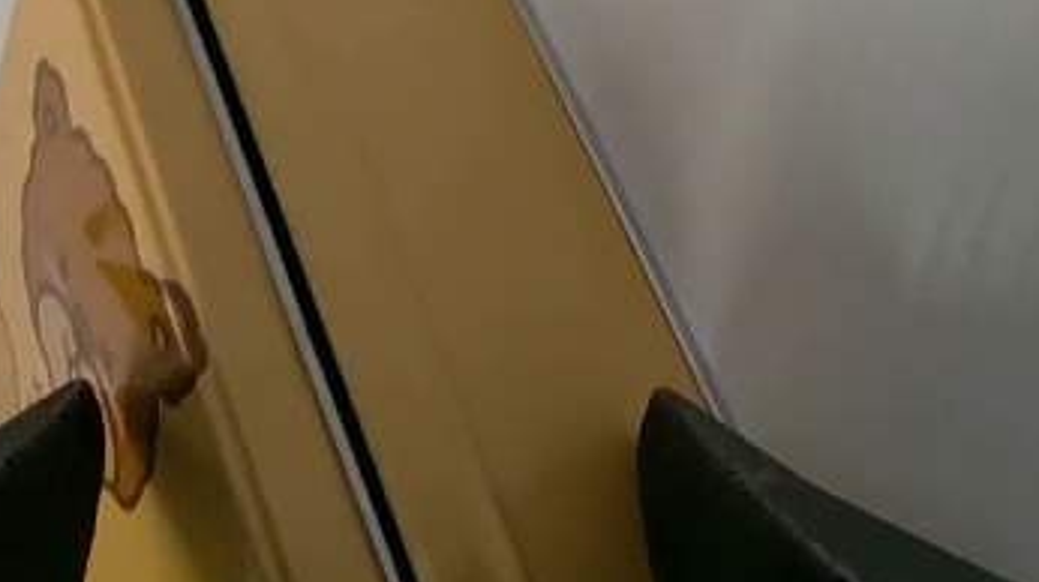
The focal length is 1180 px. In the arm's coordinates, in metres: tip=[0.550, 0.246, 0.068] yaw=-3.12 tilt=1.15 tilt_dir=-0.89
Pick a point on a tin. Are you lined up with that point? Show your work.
Tin: at (415, 460)
Going straight down, the gripper lands at: (366, 419)
Offset right in the picture ~ 0.017 m
Offset up in the picture ~ -0.001 m
Picture right, in the arm's axes = (cos(yaw), sin(yaw)) = (cos(-3.12), sin(-3.12)) = (-1.000, -0.022)
Picture up, in the arm's axes = (-sin(yaw), cos(yaw)) = (0.022, -1.000)
Move = offset right * picture right + offset up * picture up = 0.017 * (-1.000, -0.022) + (-0.001) * (0.022, -1.000) = (-0.017, 0.001) m
Target = tip + move = (0.550, 0.246) + (-0.017, 0.001) = (0.533, 0.247) m
Length of the move = sqrt((-0.017)**2 + 0.001**2) = 0.017 m
Lined up (within 0.02 m)? 0.017 < 0.02, so yes
